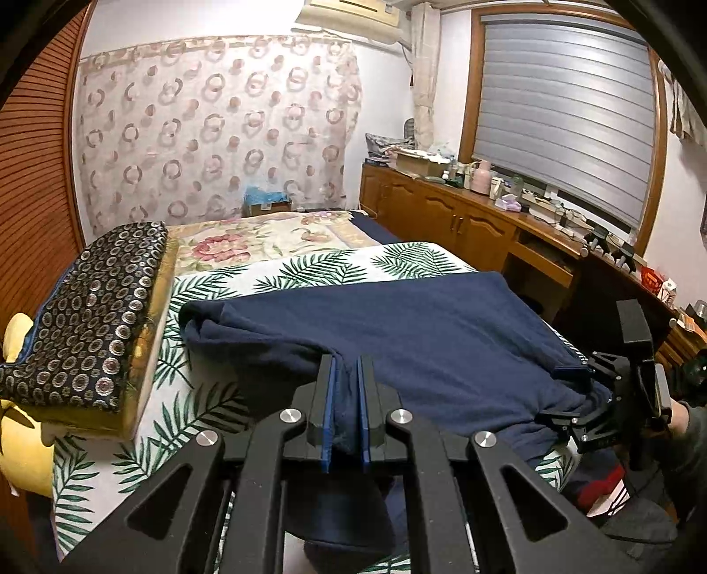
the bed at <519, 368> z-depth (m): 0.265
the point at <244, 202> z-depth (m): 1.825
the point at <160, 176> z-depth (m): 1.426
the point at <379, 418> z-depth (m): 0.076
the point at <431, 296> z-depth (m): 0.360
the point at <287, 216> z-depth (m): 1.374
